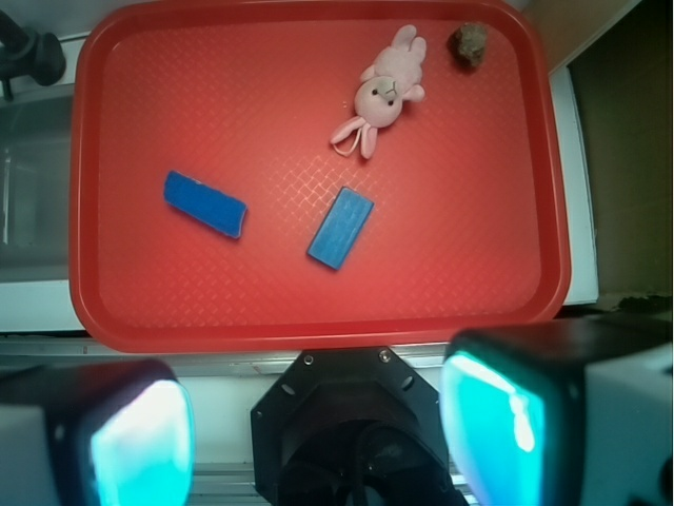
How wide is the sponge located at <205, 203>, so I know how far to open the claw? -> 2.9 cm
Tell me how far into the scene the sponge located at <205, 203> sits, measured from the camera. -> 27.7 cm
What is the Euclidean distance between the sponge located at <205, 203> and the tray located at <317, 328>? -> 13.3 cm
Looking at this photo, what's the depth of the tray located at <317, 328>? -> 27.5 cm
